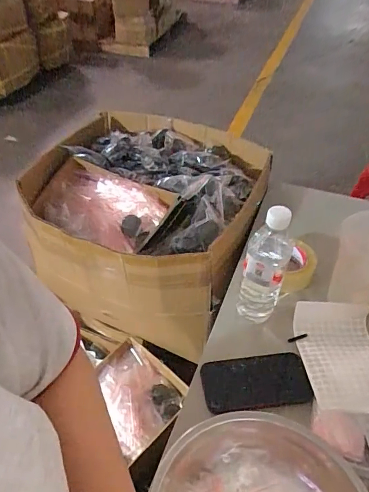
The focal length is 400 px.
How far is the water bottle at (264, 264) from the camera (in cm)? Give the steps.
Opposite edges: (282, 205), (248, 320)
Physical size across the view ≈ 19.0 cm
Apparent size = √((282 − 248)² + (320 − 205)²) = 120 px
Depth = focal length × physical size ÷ apparent size = 400 × 19.0 ÷ 120 = 63.3 cm
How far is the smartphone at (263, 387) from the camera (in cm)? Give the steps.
Opposite edges: (203, 389), (307, 377)
Physical size across the view ≈ 16.4 cm
Apparent size = √((307 − 203)² + (389 − 377)²) = 105 px
Depth = focal length × physical size ÷ apparent size = 400 × 16.4 ÷ 105 = 62.5 cm
